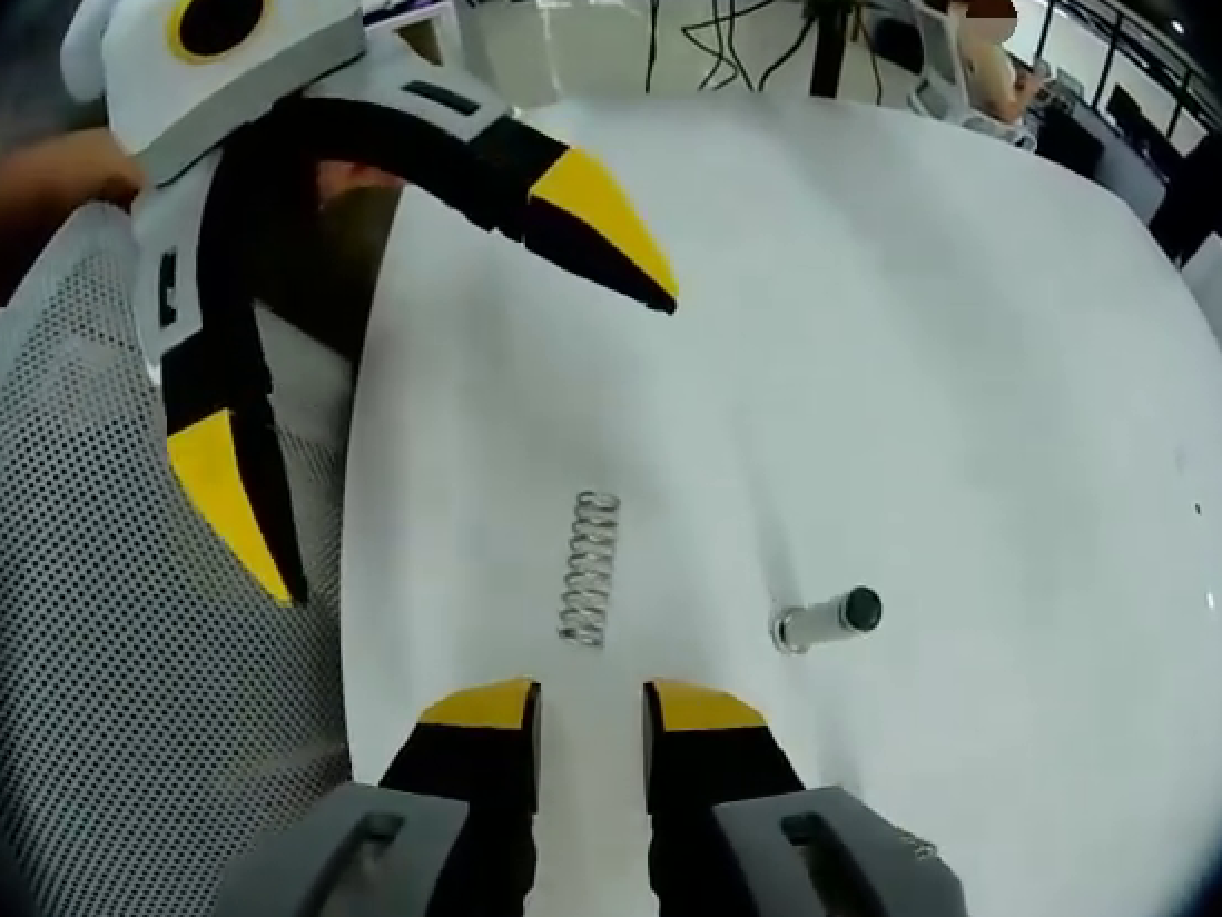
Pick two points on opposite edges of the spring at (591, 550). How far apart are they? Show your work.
True span ≈ 5.6 cm
Endpoints: (578, 644), (600, 492)
Span in the image = √((600 − 578)² + (644 − 492)²) = 154 px
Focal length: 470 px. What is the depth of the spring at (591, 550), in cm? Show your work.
Depth = focal length × true span ÷ span in the image = 470 × 5.6 ÷ 154 = 17.1 cm
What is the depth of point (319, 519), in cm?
19.1
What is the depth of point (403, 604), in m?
0.17
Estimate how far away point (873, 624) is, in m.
0.09
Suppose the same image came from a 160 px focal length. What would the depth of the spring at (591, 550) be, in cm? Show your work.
Depth = focal length × true span ÷ span in the image = 160 × 5.6 ÷ 154 = 5.8 cm
